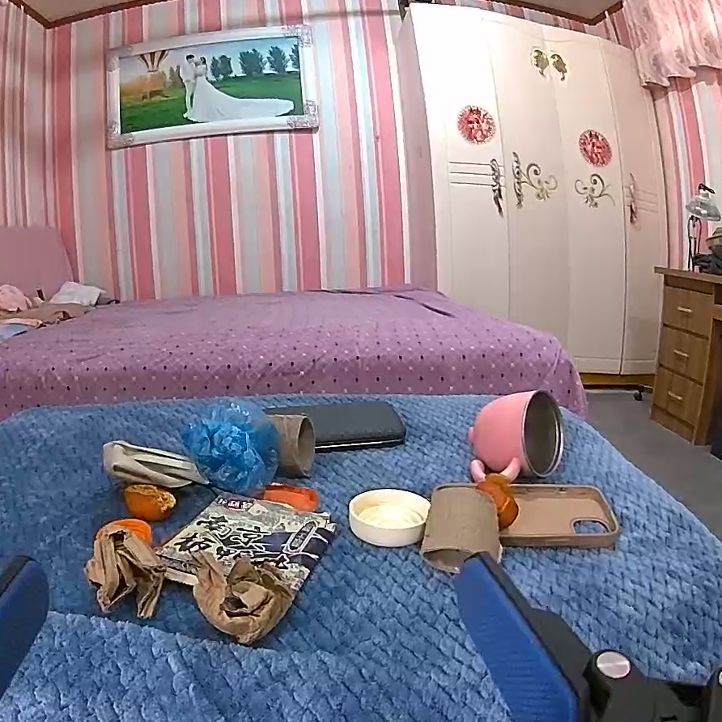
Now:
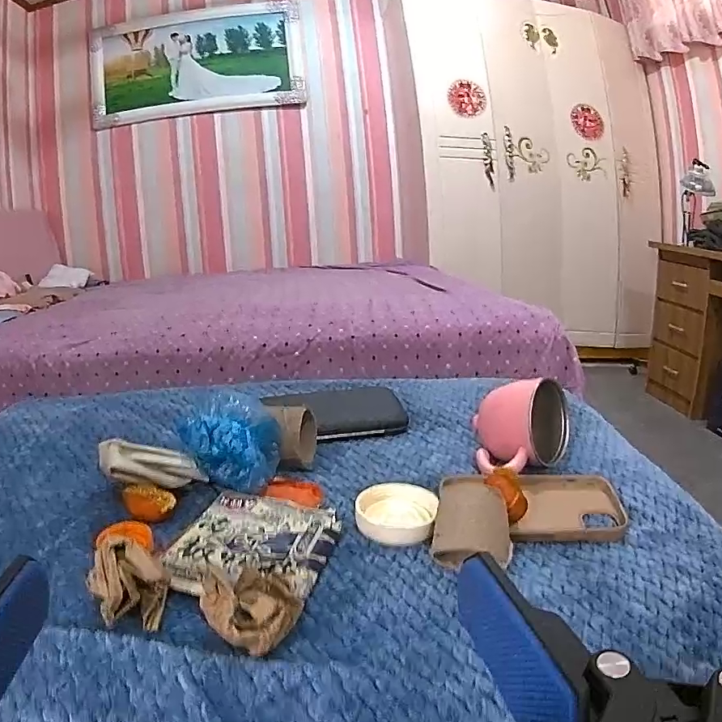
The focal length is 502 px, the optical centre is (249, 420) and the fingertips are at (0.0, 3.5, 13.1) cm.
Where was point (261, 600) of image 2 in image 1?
[252, 589]
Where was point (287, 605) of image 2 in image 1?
[278, 594]
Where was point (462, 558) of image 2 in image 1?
[458, 559]
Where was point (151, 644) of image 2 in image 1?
[145, 630]
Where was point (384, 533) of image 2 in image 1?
[377, 535]
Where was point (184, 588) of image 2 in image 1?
[179, 578]
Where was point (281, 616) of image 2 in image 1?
[271, 604]
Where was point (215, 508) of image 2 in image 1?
[213, 508]
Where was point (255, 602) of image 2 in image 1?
[246, 591]
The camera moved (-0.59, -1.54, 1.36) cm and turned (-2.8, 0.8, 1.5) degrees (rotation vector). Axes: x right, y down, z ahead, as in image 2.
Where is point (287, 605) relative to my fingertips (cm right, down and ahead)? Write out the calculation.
In image 1: (278, 594)
Lens distortion: small
Corrected for the turn = (278, 594) rotated by (2.8, -0.8, -1.5) degrees = (275, 566)
Parallax in y = 566 − 605 = -39 px
Pixels from centre = 566 − 420 = 146 px
Depth = (focal length × move down − pixels from centre × move ahead) / parallax = (502 × (-1.54) − 146 × 1.36) / (-39) = (-773.08 − 198.56) / (-39) = -971.64 / (-39) = 24.9 cm
Right of the camera ≈ 2.0 cm
Down from the camera ≈ 9.7 cm
Offset = (right, down, depth) − fingertips = (2.0, 9.7, 24.9) − (0.0, 3.5, 13.1) = (2.0, 6.2, 11.8) cm
Would closing now pinch that exact spot? no
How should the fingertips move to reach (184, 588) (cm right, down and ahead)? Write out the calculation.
In image 1: (179, 578)
Lens distortion: small
Corrected for the turn = (179, 578) rotated by (2.8, -0.8, -1.5) degrees = (177, 554)
Parallax in y = 554 − 588 = -34 px
Pixels from centre = 554 − 420 = 134 px
Depth = (focal length × move down − pixels from centre × move ahead) / parallax = (502 × (-1.54) − 134 × 1.36) / (-34) = (-773.08 − 182.24) / (-34) = -955.32 / (-34) = 28.1 cm
Right of the camera ≈ -3.9 cm
Down from the camera ≈ 9.8 cm
Offset = (right, down, depth) − fingertips = (-3.9, 9.8, 28.1) − (0.0, 3.5, 13.1) = (-3.9, 6.3, 15.0) cm
Would closing now pinch that exact spot? no
